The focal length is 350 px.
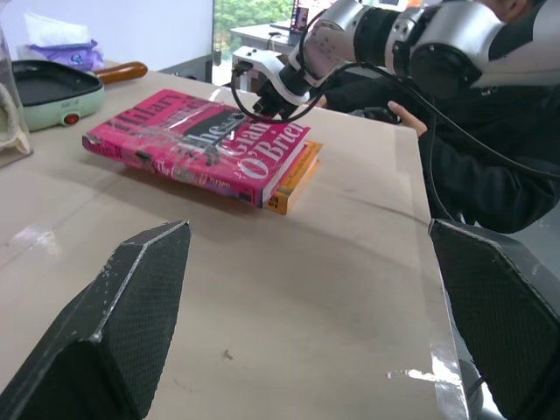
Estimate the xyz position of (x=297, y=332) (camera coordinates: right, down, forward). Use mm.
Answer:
(14, 97, 274)

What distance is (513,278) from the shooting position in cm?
6.6

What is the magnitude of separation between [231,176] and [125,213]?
0.119 m

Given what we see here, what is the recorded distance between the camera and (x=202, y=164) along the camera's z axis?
37.8cm

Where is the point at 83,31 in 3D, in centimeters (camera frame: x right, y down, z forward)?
(-40.0, -36.9, 69.9)

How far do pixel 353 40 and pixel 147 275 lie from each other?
14.49 inches

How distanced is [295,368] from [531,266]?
0.701 ft

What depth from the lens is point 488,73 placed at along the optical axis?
30.1 cm

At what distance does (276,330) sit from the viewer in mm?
273

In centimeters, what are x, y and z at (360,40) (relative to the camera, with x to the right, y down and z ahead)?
(8.5, -17.9, 36.0)

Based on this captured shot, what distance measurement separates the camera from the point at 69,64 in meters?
0.667

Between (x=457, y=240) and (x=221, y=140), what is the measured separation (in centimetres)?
36.4

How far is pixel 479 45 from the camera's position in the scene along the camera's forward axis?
0.961 ft

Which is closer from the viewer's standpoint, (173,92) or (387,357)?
(387,357)

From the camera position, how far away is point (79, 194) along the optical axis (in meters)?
0.381

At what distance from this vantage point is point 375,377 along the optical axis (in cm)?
25.4

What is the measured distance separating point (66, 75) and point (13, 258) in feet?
1.461

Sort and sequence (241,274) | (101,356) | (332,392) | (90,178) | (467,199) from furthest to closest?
(467,199) > (90,178) > (241,274) > (332,392) > (101,356)

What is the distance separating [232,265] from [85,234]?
5.79 inches

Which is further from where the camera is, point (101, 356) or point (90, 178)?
point (90, 178)

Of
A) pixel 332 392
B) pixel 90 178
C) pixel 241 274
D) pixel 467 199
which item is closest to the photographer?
pixel 332 392

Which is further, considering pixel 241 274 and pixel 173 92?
pixel 173 92

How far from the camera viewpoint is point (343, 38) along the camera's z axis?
0.373 metres
